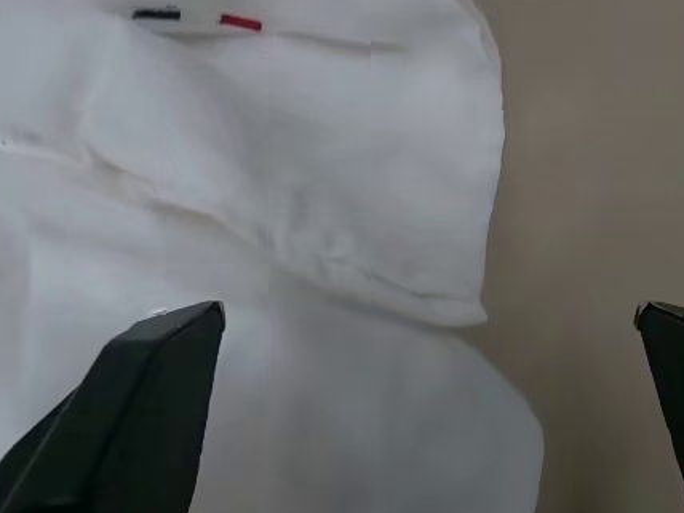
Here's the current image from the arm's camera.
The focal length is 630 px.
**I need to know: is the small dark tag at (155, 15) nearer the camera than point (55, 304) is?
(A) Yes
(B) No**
(B) No

